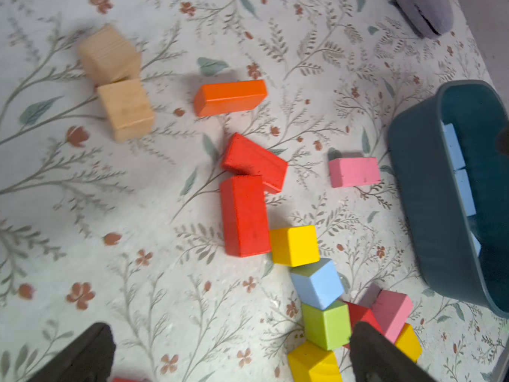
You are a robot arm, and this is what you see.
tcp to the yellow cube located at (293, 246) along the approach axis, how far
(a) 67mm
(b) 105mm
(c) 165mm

b

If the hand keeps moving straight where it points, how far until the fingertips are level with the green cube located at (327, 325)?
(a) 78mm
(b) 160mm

a

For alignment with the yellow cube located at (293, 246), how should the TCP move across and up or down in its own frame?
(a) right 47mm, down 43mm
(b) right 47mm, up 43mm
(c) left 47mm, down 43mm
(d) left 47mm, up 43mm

a

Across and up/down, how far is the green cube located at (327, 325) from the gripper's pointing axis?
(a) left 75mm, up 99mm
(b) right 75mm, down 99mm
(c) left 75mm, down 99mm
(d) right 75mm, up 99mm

b

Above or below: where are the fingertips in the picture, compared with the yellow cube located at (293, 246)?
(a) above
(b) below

b

